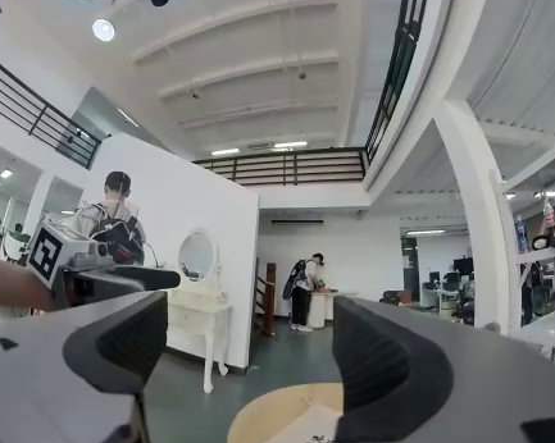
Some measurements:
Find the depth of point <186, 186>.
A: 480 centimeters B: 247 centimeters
B
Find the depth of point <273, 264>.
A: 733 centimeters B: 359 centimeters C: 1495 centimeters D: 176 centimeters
B
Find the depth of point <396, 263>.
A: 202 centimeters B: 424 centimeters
B
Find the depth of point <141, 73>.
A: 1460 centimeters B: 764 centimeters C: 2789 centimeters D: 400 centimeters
D
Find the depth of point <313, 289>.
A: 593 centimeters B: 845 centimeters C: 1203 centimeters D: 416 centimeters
D
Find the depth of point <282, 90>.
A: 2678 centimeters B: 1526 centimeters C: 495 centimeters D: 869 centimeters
C
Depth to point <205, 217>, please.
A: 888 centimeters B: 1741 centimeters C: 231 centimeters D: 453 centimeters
C
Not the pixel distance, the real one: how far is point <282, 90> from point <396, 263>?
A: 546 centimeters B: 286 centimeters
A
